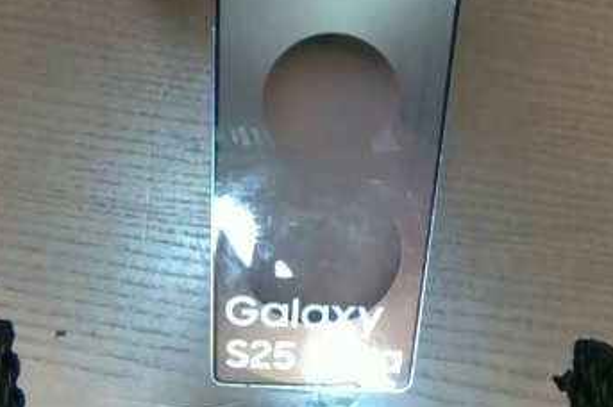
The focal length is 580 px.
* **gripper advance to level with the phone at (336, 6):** 11.4 centimetres
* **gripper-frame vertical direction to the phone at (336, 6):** up
